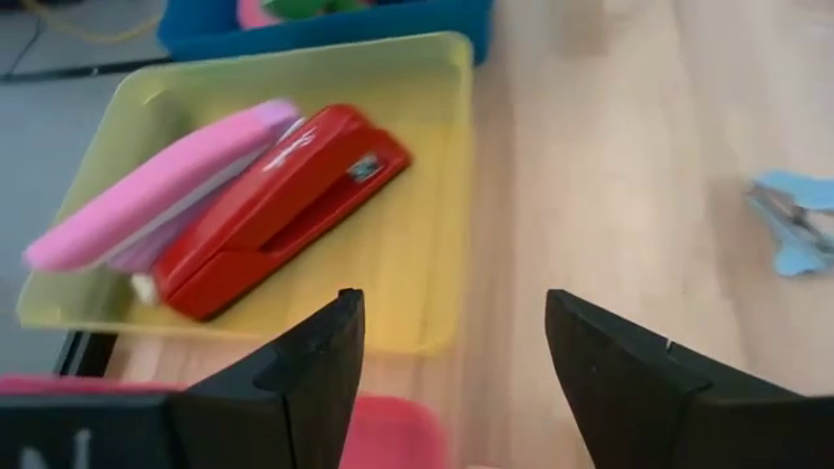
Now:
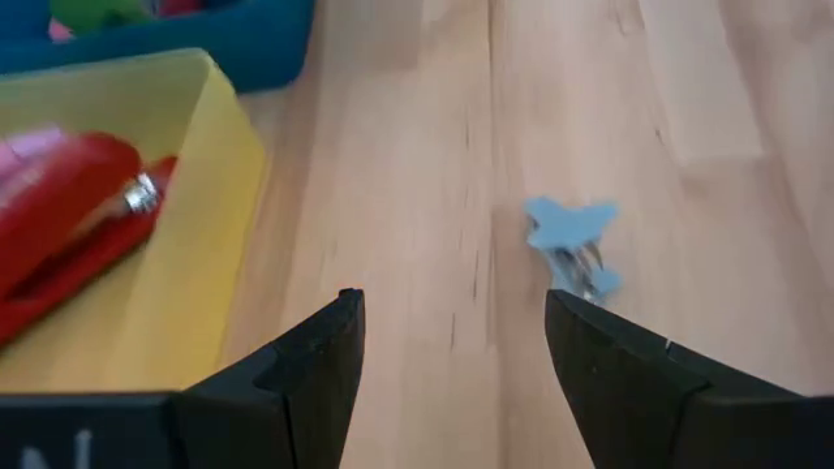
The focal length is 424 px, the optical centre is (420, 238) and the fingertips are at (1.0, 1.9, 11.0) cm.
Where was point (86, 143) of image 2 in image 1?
[334, 113]
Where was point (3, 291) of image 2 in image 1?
[262, 242]
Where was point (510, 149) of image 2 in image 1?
[717, 127]
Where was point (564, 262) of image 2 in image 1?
[795, 228]
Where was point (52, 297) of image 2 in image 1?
[292, 250]
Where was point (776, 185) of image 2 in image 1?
out of view
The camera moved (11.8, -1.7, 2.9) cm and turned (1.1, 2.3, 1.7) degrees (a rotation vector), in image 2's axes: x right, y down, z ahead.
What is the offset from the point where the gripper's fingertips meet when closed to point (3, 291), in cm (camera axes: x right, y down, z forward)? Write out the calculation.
Match in image 1: (262, 242)
Lens distortion: small
With the camera's turn undone = (262, 242) rotated by (-1.1, -2.3, -1.7) degrees = (243, 255)
Parallax in x = 243 - 3 = 240 px
Pixels from centre = 243 - 420 = -177 px
Depth = (focal length · move right - pixels from centre · move ahead) / parallax = (424 · 11.8 - (-177) · 2.9) / 240 = (5003.2 - (-513.3)) / 240 = 5516.5 / 240 = 23.0 cm
Right of the camera ≈ -22.9 cm
Down from the camera ≈ 2.9 cm
From the fingertips = (right, down, depth) - fingertips = (-22.9, 2.9, 23.0) - (1.0, 1.9, 11.0) = (-23.9, 1.0, 12.0) cm
Is that point where the fingertips would close? no
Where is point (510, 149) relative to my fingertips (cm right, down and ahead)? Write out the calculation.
Match in image 1: (717, 127)
Lens distortion: small
With the camera's turn undone = (717, 127) rotated by (-1.1, -2.3, -1.7) degrees = (688, 130)
Parallax in x = 688 - 510 = 178 px
Pixels from centre = 688 - 420 = 268 px
Depth = (focal length · move right - pixels from centre · move ahead) / parallax = (424 · 11.8 - 268 · 2.9) / 178 = (5003.2 - 777.2) / 178 = 4226 / 178 = 23.7 cm
Right of the camera = (x - centre x) · depth / focal length = (510 - 420) · 23.7 / 424 = 5.0 cm
Down from the camera = (y - centre y) · depth / focal length = (149 - 238) · 23.7 / 424 = -5.0 cm
From the fingertips = (right, down, depth) - fingertips = (5.0, -5.0, 23.7) - (1.0, 1.9, 11.0) = (4.0, -6.9, 12.7) cm
Is that point where the fingertips would close? no
